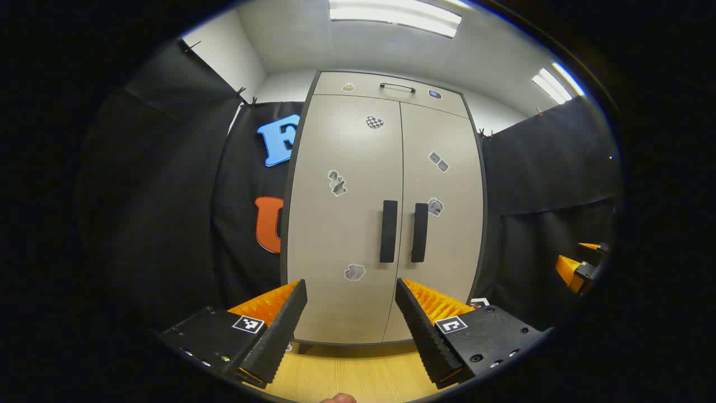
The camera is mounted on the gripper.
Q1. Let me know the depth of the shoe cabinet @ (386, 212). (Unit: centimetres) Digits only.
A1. 35.6

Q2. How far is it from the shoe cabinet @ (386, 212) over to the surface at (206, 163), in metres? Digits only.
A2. 0.836

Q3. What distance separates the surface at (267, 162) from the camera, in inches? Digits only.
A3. 32.5

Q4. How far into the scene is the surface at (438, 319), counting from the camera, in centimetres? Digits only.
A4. 7.5

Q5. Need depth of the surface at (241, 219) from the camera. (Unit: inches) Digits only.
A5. 29.4

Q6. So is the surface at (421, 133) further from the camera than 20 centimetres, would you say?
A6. Yes.

